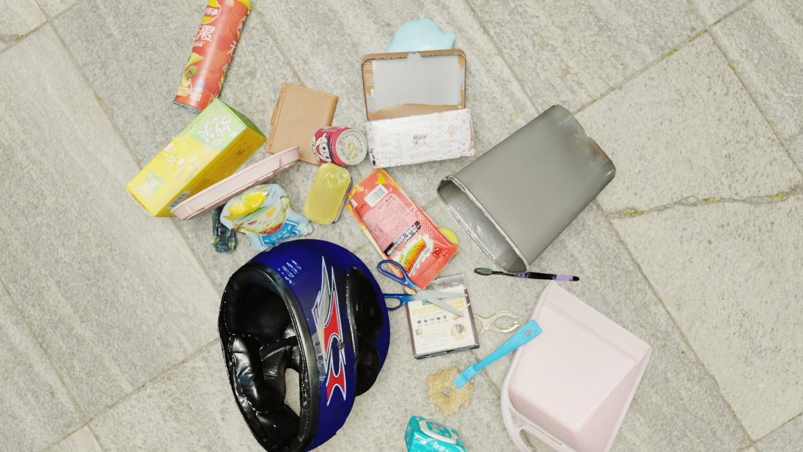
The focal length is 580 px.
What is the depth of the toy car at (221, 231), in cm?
103.5
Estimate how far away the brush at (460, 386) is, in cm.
97.3
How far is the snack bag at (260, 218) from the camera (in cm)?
96.1
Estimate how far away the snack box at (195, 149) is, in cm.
97.5
